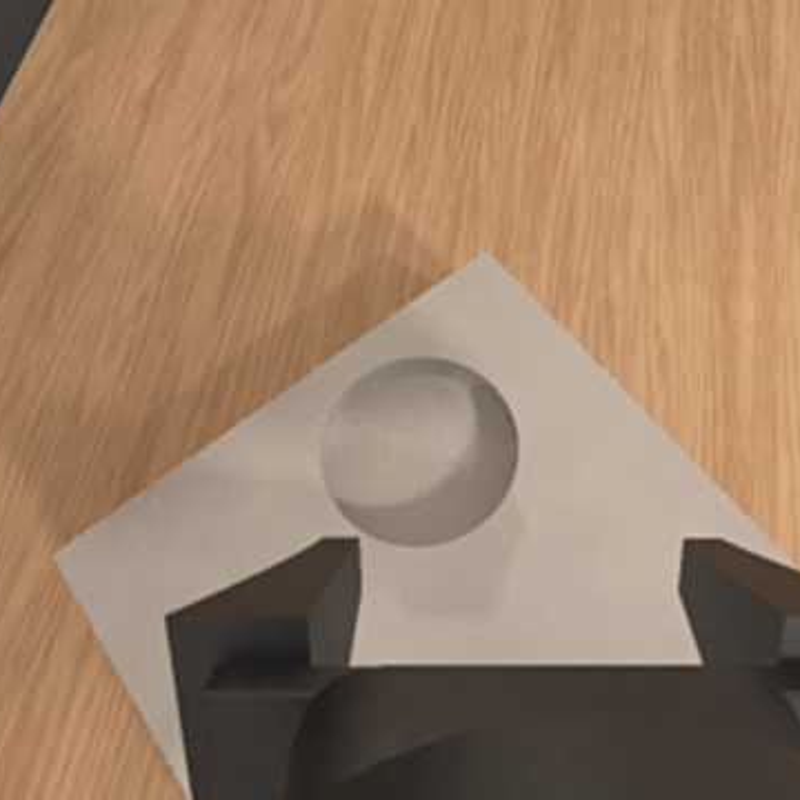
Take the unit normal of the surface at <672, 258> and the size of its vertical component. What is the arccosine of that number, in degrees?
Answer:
approx. 0 deg
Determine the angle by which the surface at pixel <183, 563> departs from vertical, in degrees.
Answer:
approx. 90 deg
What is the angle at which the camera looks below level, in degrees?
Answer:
approx. 67 deg
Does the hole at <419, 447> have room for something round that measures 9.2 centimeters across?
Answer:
no
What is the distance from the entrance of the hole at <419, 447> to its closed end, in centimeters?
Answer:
approx. 1.3 centimeters
